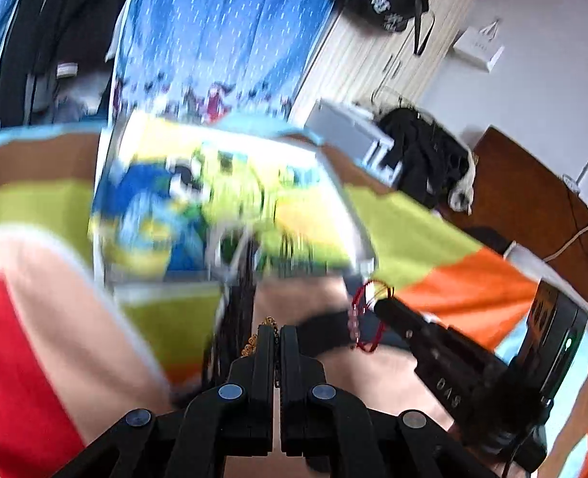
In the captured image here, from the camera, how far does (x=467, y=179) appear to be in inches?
37.11

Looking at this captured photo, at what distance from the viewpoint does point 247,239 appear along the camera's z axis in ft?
0.978

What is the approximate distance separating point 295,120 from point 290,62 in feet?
0.973

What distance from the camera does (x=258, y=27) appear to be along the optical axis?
0.764 m

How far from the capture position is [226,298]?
0.297m

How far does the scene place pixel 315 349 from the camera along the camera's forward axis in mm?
326

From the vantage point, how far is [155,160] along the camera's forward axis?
0.352 meters

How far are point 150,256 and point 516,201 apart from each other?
1.235 m

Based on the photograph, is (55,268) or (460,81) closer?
(55,268)

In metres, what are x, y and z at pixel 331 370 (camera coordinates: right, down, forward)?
(0.046, 0.154, 0.321)

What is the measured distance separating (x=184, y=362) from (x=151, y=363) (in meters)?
0.034

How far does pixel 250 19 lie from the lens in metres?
0.742

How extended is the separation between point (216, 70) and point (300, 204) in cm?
67.3

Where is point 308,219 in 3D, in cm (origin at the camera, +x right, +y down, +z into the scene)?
(2.1, -2.8, 43.6)

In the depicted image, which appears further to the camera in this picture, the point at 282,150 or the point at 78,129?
the point at 282,150

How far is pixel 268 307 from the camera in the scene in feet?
1.060

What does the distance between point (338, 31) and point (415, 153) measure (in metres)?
0.566

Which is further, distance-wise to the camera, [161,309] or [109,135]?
[109,135]

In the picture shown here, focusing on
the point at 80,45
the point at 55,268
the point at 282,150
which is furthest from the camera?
the point at 80,45

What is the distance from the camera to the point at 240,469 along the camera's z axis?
0.710 feet

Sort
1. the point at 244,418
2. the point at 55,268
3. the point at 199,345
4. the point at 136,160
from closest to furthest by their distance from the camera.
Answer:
the point at 244,418 → the point at 55,268 → the point at 199,345 → the point at 136,160

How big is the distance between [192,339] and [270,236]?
165mm

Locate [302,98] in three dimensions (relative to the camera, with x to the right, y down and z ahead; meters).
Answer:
(0.043, -0.566, 1.096)
